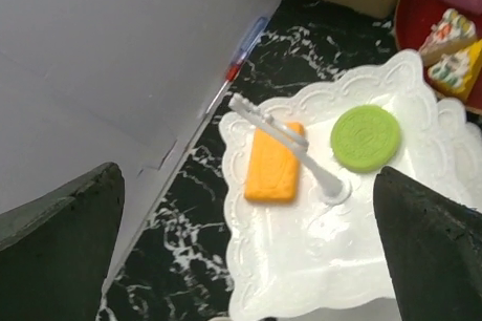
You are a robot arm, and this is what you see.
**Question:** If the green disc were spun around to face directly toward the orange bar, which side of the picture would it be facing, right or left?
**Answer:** Left.

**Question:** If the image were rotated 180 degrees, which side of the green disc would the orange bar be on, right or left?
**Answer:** Right.

